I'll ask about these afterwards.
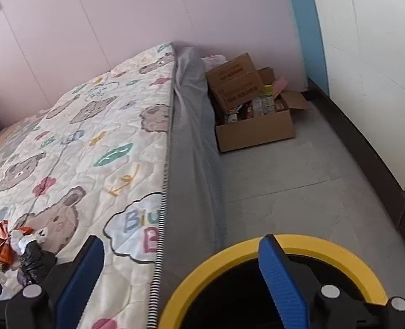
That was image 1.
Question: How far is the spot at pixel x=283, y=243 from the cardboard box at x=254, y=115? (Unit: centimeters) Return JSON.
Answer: {"estimate_cm": 123.9}

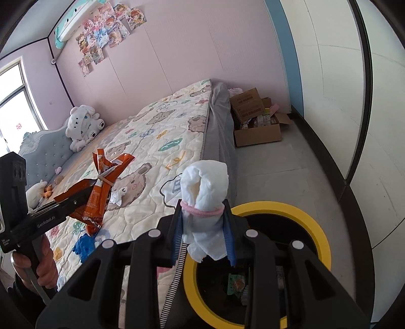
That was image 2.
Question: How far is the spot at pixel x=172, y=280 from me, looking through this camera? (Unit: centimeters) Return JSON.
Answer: {"estimate_cm": 21.5}

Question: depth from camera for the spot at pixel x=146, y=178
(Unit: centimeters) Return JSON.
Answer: {"estimate_cm": 47.4}

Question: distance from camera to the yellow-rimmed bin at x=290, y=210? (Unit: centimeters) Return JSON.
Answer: {"estimate_cm": 27.1}

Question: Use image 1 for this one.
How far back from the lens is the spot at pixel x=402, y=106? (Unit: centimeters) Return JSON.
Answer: {"estimate_cm": 59.4}

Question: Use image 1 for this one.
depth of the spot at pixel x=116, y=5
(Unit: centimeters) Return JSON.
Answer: {"estimate_cm": 132.1}

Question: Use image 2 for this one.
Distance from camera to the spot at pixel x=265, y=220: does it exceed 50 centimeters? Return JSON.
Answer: {"estimate": false}

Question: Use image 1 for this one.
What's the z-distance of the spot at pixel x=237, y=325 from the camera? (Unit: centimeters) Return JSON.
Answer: {"estimate_cm": 41.4}

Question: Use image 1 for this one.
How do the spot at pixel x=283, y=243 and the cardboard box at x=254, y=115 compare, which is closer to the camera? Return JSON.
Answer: {"estimate": "spot at pixel x=283, y=243"}

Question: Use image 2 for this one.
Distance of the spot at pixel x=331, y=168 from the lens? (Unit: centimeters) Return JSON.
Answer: {"estimate_cm": 70.9}

